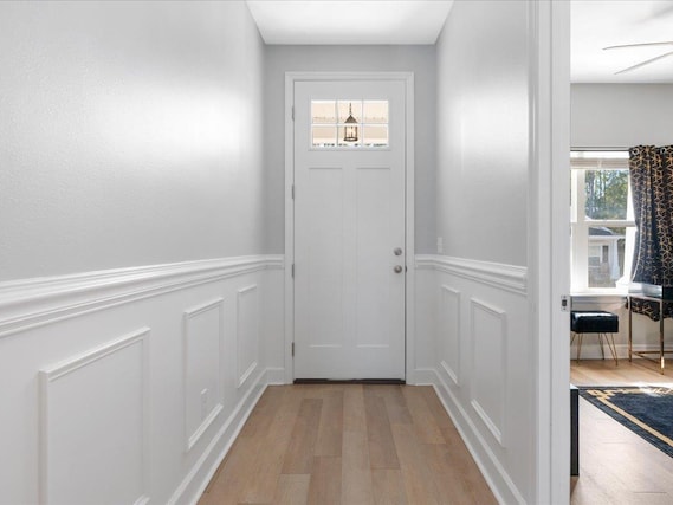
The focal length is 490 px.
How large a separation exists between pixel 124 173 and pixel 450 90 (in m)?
2.39

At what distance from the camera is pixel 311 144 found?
3818mm

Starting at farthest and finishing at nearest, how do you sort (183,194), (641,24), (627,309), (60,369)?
(627,309), (641,24), (183,194), (60,369)

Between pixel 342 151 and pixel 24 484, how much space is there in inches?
123

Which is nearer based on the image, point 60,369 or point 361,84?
point 60,369

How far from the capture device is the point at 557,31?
5.42 feet

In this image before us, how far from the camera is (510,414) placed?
1997 millimetres

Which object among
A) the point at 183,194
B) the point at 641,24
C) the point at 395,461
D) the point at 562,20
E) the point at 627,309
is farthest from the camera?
the point at 627,309

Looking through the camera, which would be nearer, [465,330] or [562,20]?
[562,20]

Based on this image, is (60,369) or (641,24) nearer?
(60,369)

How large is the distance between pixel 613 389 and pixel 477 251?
2.03 meters

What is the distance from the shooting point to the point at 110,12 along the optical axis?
1347 millimetres

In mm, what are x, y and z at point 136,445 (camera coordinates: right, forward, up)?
(-610, 1524, -590)

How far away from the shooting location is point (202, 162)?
220 cm

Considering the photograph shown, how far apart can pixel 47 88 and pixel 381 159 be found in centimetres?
291

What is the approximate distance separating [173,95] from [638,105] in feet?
15.1

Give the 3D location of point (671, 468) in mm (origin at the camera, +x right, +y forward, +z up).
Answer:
(1618, 2331, -1046)

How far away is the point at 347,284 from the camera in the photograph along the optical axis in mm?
3800

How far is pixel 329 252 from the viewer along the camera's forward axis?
12.5ft

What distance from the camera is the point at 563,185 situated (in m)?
1.67

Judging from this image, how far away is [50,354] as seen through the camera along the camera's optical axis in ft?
3.53

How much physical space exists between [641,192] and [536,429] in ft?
12.6

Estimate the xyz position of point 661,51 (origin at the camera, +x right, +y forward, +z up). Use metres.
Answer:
(2.52, 3.74, 1.56)
